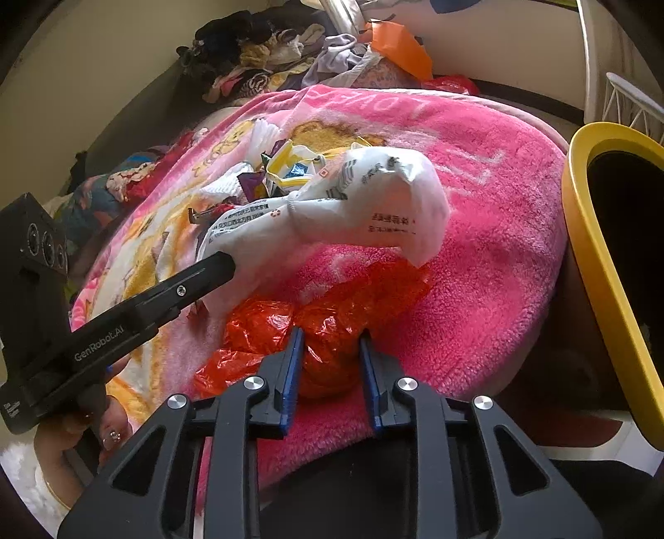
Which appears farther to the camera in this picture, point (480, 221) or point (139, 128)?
point (139, 128)

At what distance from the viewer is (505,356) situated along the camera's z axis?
0.117 metres

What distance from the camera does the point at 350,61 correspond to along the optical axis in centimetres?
99.2

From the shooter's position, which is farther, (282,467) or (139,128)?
(139,128)

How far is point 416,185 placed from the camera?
100 millimetres

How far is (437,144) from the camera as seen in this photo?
0.661 feet

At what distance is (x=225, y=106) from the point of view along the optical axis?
1.339m

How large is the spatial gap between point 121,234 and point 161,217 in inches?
11.57

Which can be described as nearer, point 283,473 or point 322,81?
point 283,473

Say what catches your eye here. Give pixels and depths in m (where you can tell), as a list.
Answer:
- red plastic bag (315,319): 0.121 m
- pink blanket (477,231): 0.144 m
- yellow bin (593,257)

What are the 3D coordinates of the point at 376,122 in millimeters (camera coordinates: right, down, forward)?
(54, -177, 260)

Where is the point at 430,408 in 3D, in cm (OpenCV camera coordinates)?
(3.0, 4.1, 6.5)

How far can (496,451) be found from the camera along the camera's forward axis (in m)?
0.044

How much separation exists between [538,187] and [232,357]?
239 mm

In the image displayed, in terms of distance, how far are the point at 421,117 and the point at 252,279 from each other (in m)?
0.241

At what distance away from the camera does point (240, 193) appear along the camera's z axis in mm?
274

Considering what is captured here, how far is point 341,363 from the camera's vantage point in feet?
0.373

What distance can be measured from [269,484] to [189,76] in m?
2.164
